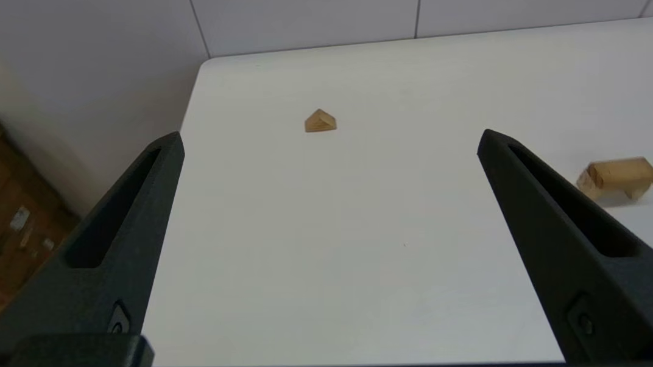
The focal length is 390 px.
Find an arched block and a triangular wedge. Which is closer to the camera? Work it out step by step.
Arched block: pixel (637, 192), depth ~ 44.9 cm
Triangular wedge: pixel (321, 120), depth ~ 59.1 cm
Compare the depths: 44.9 < 59.1
Closer to the camera: arched block
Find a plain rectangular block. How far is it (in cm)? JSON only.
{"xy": [625, 168], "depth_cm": 43.8}
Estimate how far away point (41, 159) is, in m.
1.095
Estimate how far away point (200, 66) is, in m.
0.785
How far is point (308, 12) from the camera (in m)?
0.702
